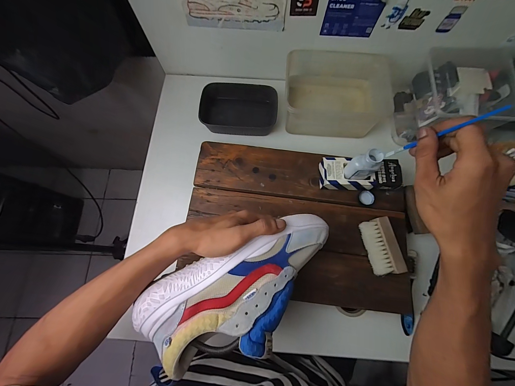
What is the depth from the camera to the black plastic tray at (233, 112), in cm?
51.5
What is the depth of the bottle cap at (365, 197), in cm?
43.0
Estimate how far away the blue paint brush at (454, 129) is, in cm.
26.3
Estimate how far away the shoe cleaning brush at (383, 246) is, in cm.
39.5
